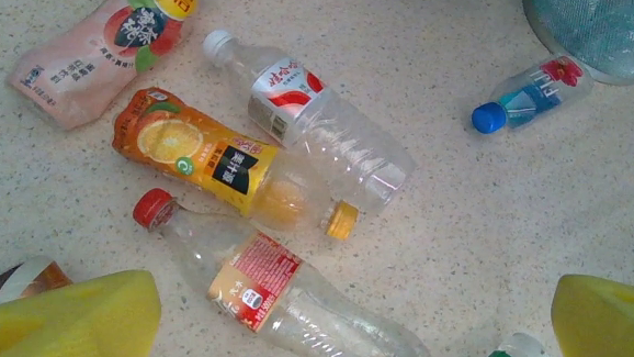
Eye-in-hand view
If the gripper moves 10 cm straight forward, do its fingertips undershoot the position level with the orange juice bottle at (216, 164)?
Yes.
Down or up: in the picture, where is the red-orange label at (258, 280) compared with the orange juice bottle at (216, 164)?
Down.
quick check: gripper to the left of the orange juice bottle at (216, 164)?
No.
